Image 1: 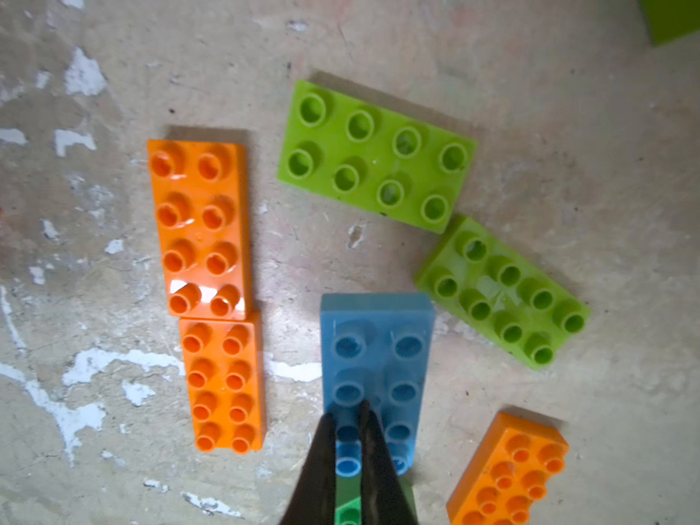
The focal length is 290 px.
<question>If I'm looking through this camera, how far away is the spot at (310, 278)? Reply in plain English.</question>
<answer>Estimated at 125 millimeters.</answer>
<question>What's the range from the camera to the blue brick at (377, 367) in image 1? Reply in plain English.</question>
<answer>Roughly 87 millimeters.</answer>
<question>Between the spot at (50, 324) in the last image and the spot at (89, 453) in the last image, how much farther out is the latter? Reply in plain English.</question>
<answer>by 22 millimeters</answer>
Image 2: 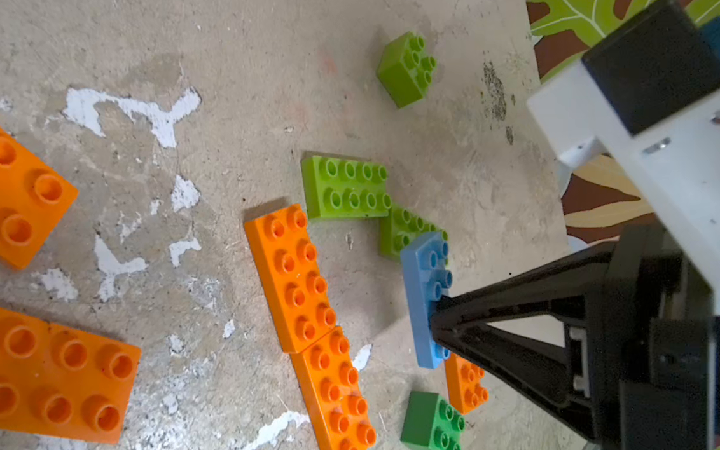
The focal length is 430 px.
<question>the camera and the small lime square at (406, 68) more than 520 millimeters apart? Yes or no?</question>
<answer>No</answer>
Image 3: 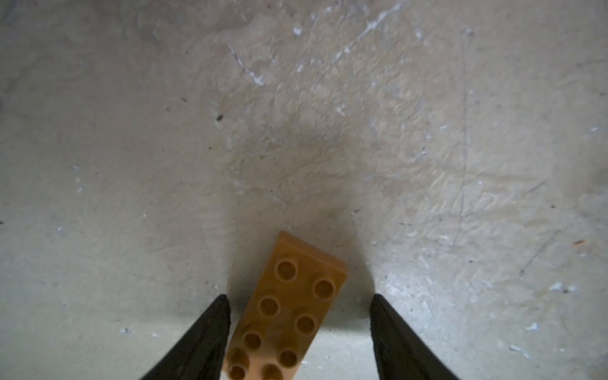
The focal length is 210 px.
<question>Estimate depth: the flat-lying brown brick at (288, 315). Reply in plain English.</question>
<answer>86 millimeters or so.</answer>
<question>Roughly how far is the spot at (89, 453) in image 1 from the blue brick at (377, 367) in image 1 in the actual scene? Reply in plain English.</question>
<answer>Looks like 175 millimeters.</answer>
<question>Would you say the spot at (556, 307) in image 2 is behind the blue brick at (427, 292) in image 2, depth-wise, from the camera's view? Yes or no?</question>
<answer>No</answer>
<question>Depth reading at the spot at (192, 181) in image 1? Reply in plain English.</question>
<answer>The spot at (192, 181) in image 1 sits about 104 millimeters away.</answer>
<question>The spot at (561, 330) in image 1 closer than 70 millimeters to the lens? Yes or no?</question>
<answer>No</answer>
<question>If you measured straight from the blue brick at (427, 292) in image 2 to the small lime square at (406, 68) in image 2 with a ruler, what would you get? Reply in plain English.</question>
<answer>146 millimeters or so.</answer>
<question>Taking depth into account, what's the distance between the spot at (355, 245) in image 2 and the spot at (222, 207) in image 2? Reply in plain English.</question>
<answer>I get 98 millimeters.</answer>
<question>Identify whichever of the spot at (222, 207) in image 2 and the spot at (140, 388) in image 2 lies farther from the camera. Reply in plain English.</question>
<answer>the spot at (222, 207) in image 2</answer>
